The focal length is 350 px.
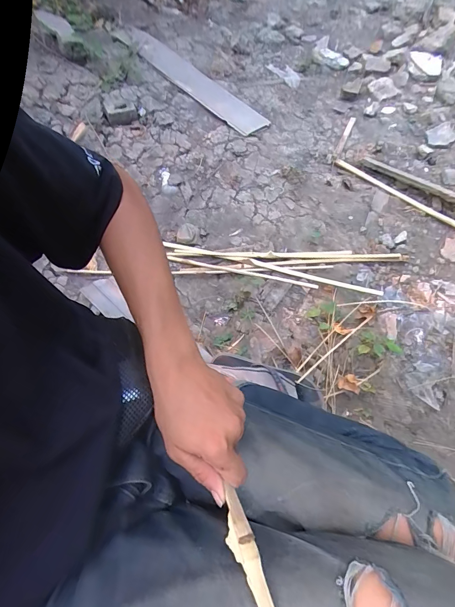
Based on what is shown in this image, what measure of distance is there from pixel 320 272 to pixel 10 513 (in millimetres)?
815

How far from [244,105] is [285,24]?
474mm

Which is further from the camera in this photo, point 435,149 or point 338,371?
point 435,149

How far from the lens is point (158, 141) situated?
111.3 centimetres

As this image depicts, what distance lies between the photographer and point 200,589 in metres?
0.296

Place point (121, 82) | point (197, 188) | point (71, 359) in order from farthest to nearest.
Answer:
point (121, 82) > point (197, 188) > point (71, 359)

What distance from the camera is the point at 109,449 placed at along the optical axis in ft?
1.201

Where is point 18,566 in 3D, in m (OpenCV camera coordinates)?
(-0.182, 0.229, 0.301)

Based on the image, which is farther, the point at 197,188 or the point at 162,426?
the point at 197,188

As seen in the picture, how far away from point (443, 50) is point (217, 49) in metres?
0.819

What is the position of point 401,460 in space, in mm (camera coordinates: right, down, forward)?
(202, 182, 401)

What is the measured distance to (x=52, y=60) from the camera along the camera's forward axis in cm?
120.6

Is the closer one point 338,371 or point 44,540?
point 44,540

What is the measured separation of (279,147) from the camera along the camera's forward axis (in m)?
1.112

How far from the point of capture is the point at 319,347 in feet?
2.722

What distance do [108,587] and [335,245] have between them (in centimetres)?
88.3

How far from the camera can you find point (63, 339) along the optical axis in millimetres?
351

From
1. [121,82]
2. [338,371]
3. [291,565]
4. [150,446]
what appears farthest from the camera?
[121,82]

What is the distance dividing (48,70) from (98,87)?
20.0 centimetres

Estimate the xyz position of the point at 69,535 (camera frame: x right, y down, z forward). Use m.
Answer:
(-0.154, 0.226, 0.338)

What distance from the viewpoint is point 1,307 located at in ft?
0.954

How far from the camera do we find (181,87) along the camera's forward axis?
1214mm

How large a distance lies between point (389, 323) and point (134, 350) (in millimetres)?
679
